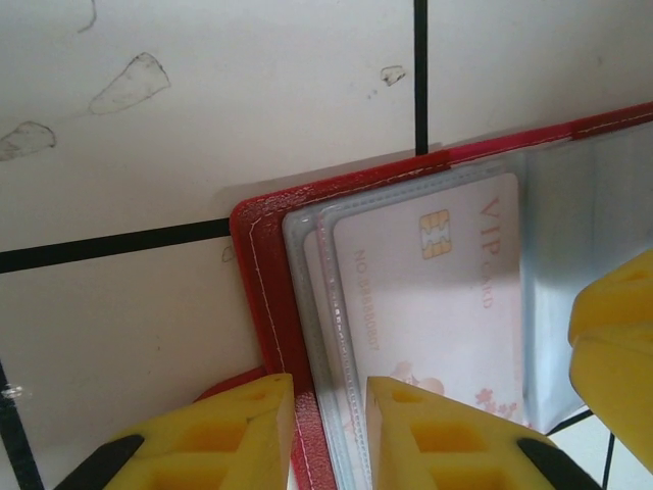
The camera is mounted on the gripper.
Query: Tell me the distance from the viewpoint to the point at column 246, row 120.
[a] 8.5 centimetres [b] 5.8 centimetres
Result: a
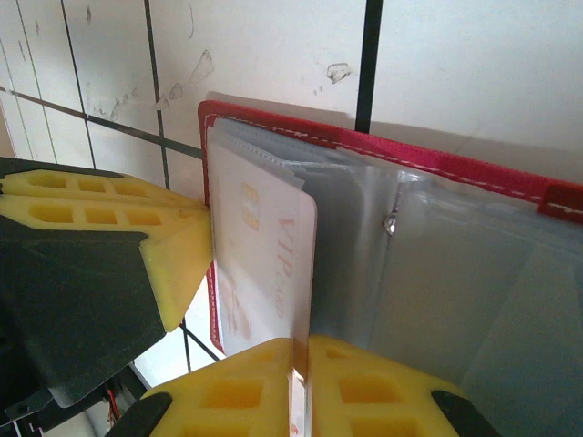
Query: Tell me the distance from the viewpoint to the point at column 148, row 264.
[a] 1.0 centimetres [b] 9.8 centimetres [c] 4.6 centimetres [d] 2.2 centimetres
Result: b
